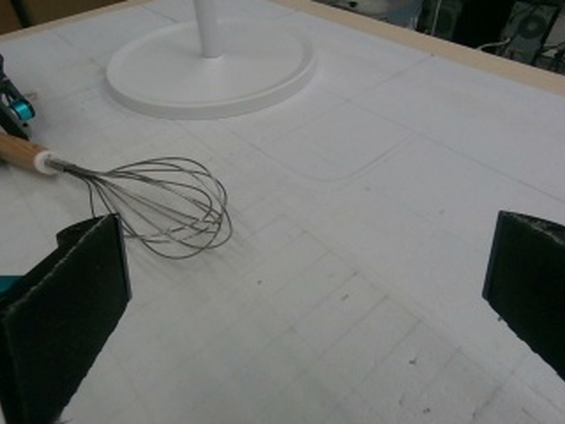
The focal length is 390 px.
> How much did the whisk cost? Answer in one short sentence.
The photo doesn't show what the whisk cost, so I can't tell.
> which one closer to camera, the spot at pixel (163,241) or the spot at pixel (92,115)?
The spot at pixel (163,241)
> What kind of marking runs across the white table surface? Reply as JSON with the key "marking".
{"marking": "faint lines"}
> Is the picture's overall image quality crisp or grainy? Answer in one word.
Grainy
